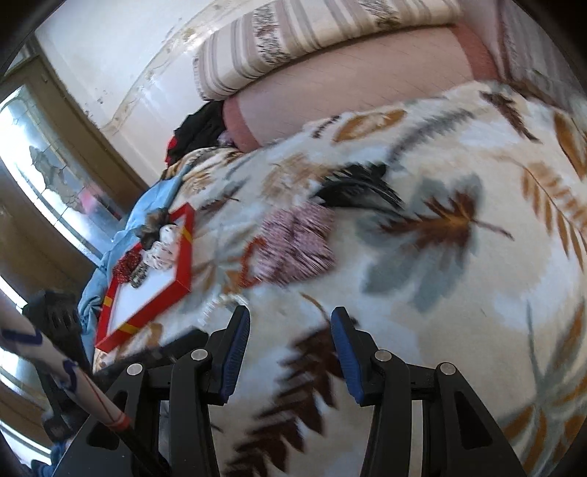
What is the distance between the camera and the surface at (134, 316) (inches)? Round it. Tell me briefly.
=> The surface at (134, 316) has a depth from the camera of 10 in.
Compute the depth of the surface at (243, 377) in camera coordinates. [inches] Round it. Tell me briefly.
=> The distance from the camera to the surface at (243, 377) is 6 in.
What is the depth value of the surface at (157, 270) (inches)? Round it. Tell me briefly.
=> Seen from the camera, the surface at (157, 270) lies at a depth of 14 in.
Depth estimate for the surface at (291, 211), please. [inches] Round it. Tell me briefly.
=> The surface at (291, 211) sits 9 in from the camera.
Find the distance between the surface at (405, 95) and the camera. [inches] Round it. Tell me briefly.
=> The distance between the lens and the surface at (405, 95) is 15 in.
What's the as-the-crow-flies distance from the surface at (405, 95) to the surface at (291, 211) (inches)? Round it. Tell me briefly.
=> The distance separating the surface at (405, 95) and the surface at (291, 211) is roughly 17 in.
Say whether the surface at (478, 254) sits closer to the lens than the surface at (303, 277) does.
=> yep
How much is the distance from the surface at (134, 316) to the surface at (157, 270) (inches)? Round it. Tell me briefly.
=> Going straight from the surface at (134, 316) to the surface at (157, 270) covers 5 in.
